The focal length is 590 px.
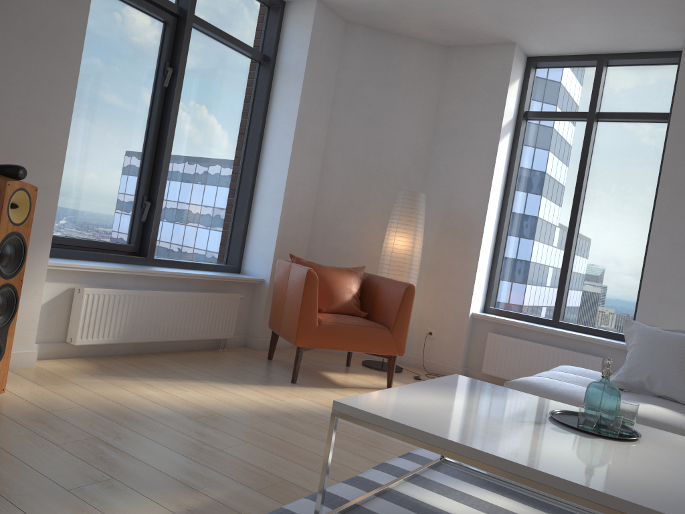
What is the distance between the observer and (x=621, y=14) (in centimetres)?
435

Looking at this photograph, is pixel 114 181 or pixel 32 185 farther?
pixel 114 181

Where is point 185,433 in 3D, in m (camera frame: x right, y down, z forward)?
(-0.72, 0.81, 2.73)

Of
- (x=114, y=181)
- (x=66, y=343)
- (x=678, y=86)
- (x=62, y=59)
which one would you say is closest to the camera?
(x=62, y=59)

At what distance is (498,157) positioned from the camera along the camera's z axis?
17.2 ft

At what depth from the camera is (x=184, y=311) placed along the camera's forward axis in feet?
14.2

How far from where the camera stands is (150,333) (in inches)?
162

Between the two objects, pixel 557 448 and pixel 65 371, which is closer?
pixel 557 448

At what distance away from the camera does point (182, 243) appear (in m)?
4.76

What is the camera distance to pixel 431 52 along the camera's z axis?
217 inches

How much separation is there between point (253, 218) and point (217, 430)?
2.60m

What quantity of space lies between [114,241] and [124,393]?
1426 mm

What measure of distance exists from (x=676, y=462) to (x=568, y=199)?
144 inches

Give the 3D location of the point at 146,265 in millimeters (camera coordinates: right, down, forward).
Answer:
(-1436, 61, 4355)

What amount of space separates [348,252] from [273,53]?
1867 millimetres

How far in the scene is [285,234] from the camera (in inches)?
201

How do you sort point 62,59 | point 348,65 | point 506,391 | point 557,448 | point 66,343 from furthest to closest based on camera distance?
point 348,65, point 66,343, point 62,59, point 506,391, point 557,448

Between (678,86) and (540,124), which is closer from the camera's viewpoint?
(678,86)

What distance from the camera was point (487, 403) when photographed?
2.38 meters

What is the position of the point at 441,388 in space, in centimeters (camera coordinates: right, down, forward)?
(42, 56, 252)

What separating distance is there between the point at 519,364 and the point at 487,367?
0.90ft

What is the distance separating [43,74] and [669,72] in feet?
15.4

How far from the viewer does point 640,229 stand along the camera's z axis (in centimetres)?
496
